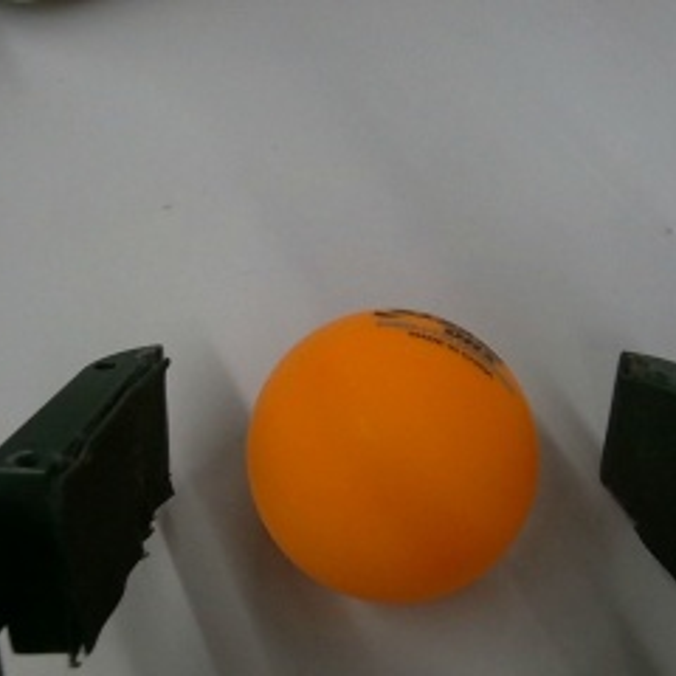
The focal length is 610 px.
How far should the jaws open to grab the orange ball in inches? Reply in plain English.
Looks like 1.5 inches.

